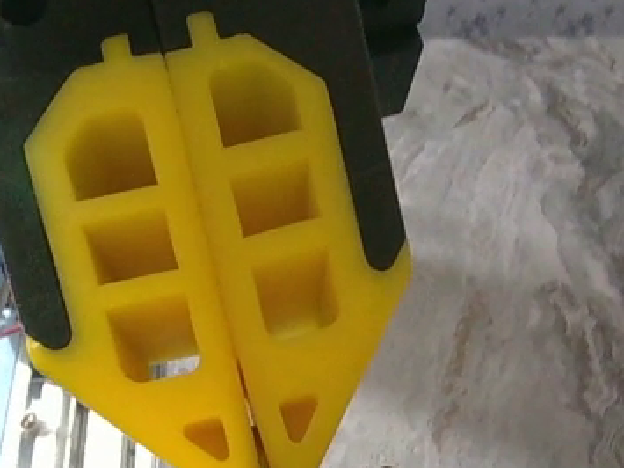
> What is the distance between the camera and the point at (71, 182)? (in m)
Looks like 0.085 metres.
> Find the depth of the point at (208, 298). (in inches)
3.4 inches.
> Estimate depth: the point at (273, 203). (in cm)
Roughly 9.2 centimetres from the viewpoint.
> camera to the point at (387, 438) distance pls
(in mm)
Its depth is about 404 millimetres.
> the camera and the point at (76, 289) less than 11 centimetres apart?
Yes.
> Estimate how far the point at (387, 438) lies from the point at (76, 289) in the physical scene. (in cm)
roughly 34.8 centimetres
